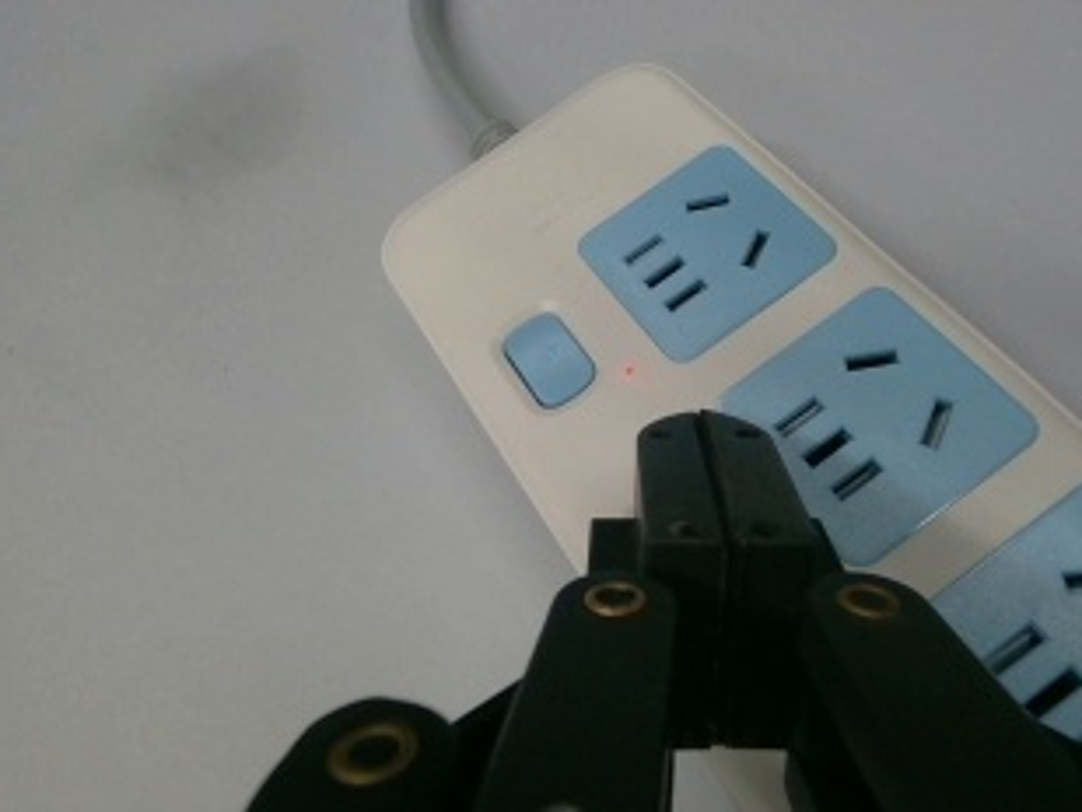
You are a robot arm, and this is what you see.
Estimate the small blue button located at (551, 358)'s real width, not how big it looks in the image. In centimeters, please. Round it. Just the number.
1

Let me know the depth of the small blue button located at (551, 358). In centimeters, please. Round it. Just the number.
13

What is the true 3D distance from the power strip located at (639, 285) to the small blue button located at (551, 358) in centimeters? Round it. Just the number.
2

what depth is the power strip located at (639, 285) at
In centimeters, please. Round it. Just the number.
13

